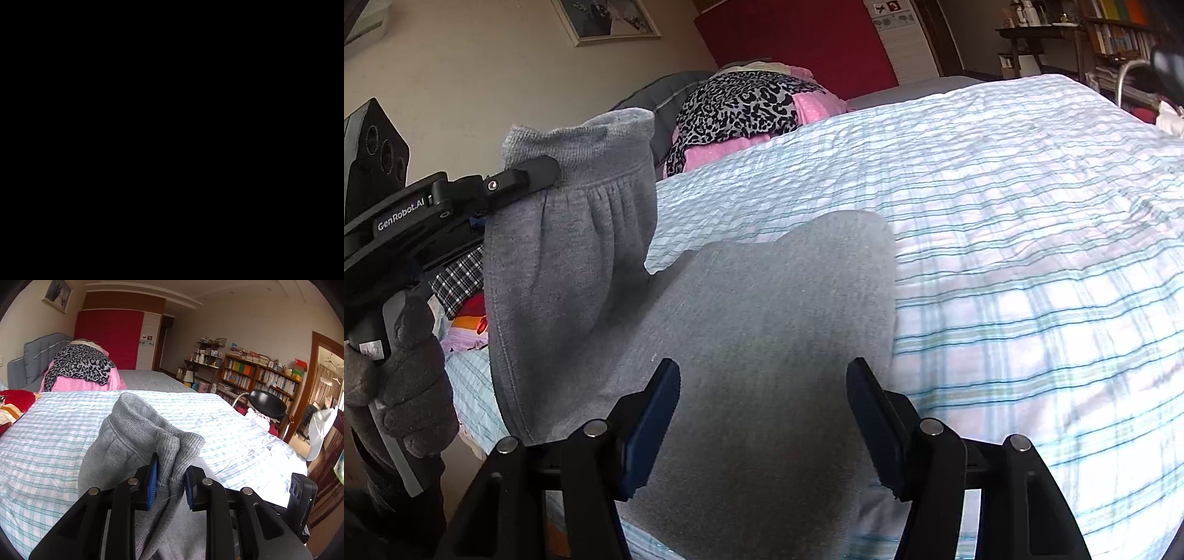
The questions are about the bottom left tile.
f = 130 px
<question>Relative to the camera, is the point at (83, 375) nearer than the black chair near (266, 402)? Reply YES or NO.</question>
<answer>YES</answer>
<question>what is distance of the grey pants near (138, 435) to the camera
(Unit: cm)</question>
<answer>13 centimeters.</answer>
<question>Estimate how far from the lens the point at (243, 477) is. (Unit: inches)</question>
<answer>I'd estimate 12 inches.</answer>
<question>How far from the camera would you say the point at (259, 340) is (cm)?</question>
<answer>Somewhere near 171 centimeters.</answer>
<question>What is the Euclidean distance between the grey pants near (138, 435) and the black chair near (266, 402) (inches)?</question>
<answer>It comes to 54 inches.</answer>
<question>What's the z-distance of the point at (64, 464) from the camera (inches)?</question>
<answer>Around 10 inches.</answer>
